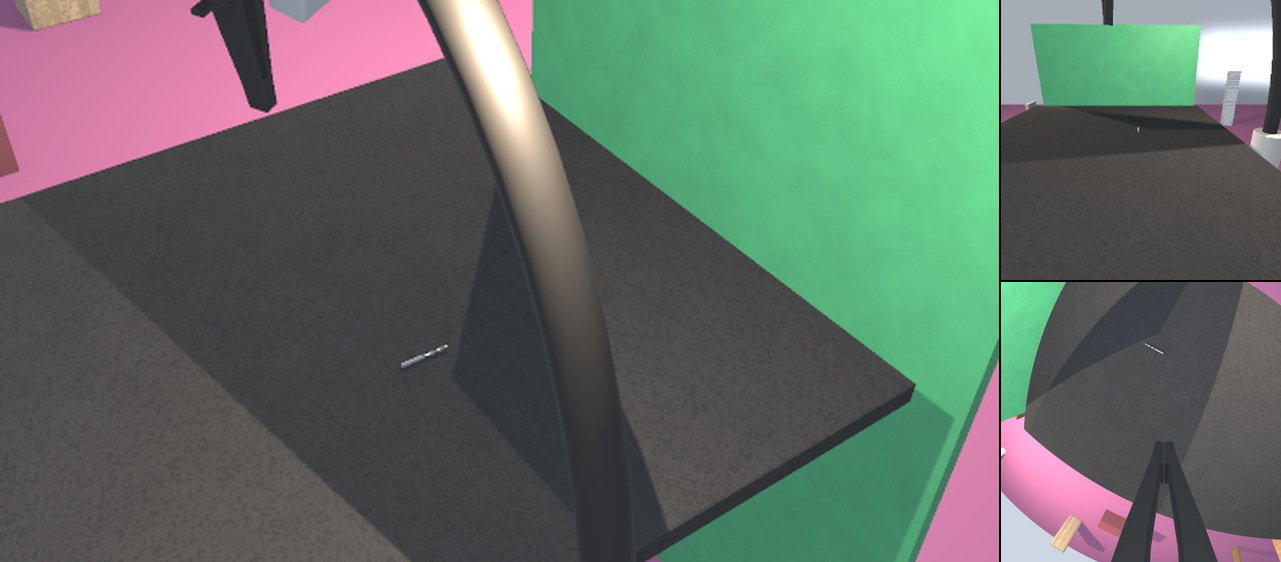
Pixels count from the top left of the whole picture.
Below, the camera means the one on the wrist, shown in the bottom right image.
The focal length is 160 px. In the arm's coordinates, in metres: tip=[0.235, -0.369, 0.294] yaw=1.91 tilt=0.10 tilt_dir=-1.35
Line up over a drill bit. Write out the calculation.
Drill bit: pixel (1155, 349)
Going straight down, the gripper lands at: (1176, 392)
Offset right in the picture ≈ -0.054 m
Offset up in the picture ≈ 0.112 m
Picture right, in the arm's axes = (cos(yaw), sin(yaw)) = (cos(1.91), sin(1.91)) = (-0.333, 0.943)
Picture up, in the arm's axes = (-sin(yaw), cos(yaw)) = (-0.943, -0.333)
Move = offset right × picture right + offset up × picture up = -0.054 × (-0.333, 0.943) + 0.112 × (-0.943, -0.333) = (-0.088, -0.088) m
Goal = tip + move = (0.235, -0.369) + (-0.088, -0.088) = (0.147, -0.457) m
Length of the move = √((-0.088)² + (-0.088)²) = 0.124 m
Lined up before moving (within 0.02 m)? 0.124 ≥ 0.02, so no
